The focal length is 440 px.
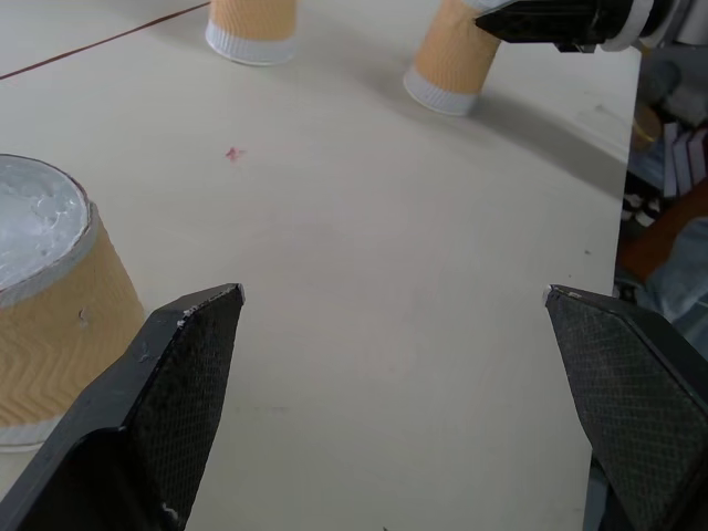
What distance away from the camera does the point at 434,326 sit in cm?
24.0

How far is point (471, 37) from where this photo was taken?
0.329m

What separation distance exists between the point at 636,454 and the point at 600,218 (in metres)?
0.326

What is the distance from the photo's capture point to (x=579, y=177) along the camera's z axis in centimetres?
37.7

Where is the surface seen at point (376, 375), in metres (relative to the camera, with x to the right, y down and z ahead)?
(0.011, 0.053, 0.215)

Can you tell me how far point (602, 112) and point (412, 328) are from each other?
0.392 meters

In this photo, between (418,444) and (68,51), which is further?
(68,51)

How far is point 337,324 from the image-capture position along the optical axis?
0.226m

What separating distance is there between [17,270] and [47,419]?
68mm

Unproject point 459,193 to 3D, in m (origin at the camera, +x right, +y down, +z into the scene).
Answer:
(0.076, -0.053, 0.315)

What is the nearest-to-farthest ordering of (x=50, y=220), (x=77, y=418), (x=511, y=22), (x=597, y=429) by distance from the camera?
1. (x=77, y=418)
2. (x=597, y=429)
3. (x=50, y=220)
4. (x=511, y=22)

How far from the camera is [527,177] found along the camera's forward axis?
35.2 centimetres

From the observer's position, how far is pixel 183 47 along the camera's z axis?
327mm

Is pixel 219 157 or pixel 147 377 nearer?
pixel 147 377

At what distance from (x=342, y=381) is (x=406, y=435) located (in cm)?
3.9

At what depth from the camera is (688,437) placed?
0.196 feet

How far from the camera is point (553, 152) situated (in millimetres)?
390

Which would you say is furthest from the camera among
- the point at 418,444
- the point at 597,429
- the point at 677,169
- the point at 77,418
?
the point at 677,169

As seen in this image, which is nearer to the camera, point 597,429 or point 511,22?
point 597,429

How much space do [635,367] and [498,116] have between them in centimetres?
37.2

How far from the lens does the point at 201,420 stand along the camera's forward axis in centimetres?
7.6

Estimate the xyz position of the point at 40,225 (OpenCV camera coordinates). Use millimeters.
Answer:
(-87, -12, 120)

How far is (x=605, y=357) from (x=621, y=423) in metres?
0.011
